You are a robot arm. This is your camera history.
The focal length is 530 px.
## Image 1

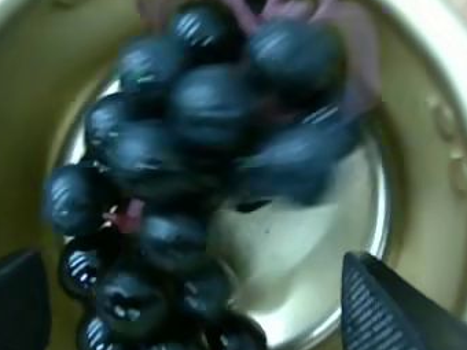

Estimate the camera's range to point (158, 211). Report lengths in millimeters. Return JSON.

{"result_mm": 135}

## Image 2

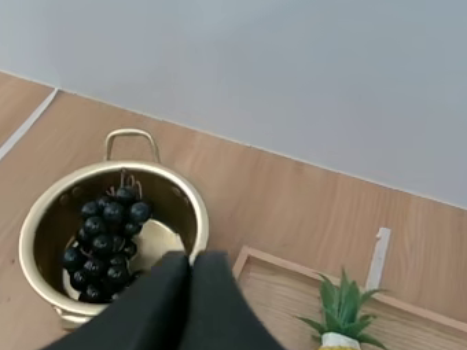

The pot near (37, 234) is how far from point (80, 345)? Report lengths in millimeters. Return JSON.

{"result_mm": 438}

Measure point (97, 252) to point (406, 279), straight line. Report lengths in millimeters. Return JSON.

{"result_mm": 297}

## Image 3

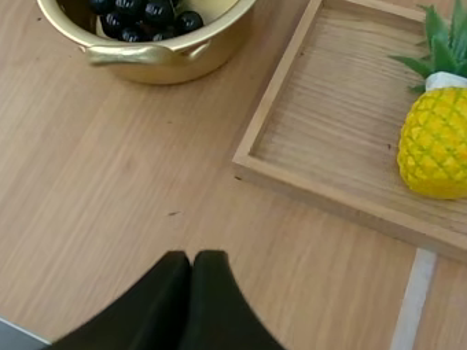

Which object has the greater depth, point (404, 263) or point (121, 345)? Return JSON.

{"result": "point (404, 263)"}

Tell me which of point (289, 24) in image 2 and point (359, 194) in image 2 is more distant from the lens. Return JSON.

{"result": "point (359, 194) in image 2"}

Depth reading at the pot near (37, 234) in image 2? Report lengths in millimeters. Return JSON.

{"result_mm": 484}

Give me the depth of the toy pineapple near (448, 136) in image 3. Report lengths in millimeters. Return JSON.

{"result_mm": 287}

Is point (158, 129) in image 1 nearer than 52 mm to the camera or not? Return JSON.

{"result": false}

